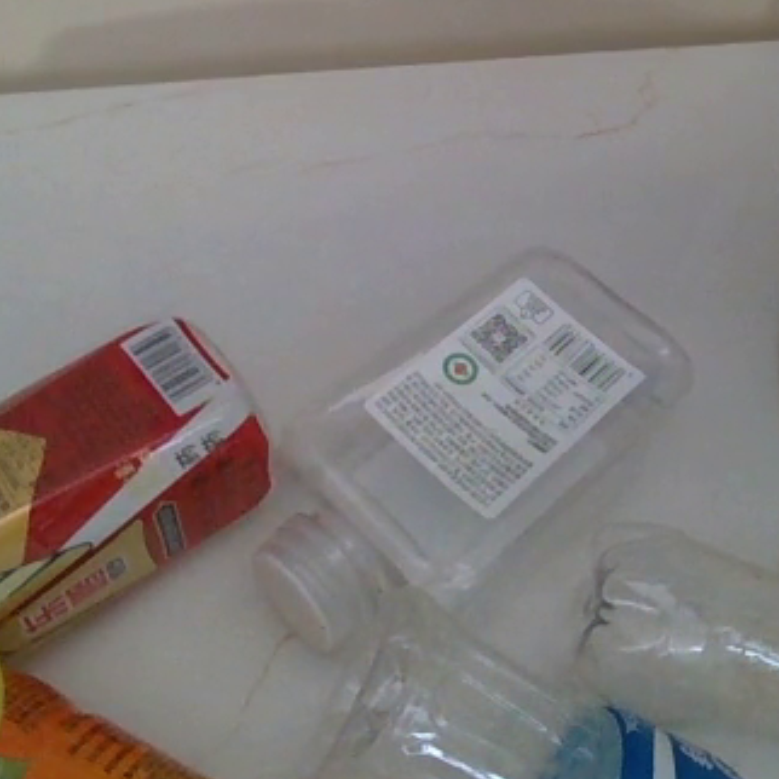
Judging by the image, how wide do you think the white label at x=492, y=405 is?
5.8 cm.
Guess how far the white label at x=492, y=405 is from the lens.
32.9 cm.
